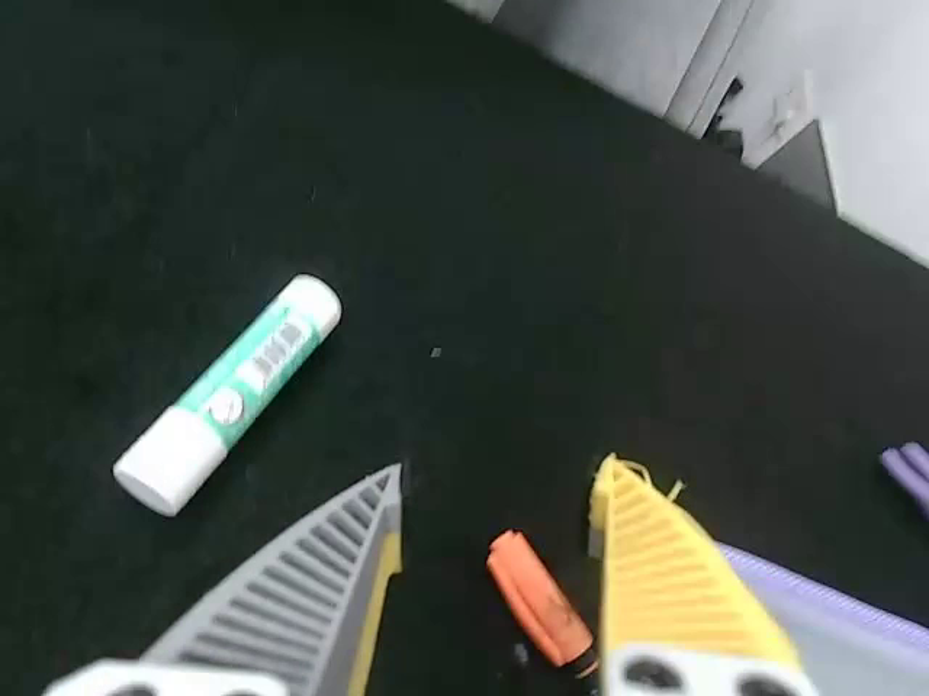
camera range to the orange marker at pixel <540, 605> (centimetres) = 21
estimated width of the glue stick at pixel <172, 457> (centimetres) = 2
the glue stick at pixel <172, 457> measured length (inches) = 4
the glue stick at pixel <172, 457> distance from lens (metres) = 0.19
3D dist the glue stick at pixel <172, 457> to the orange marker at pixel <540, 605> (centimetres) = 12
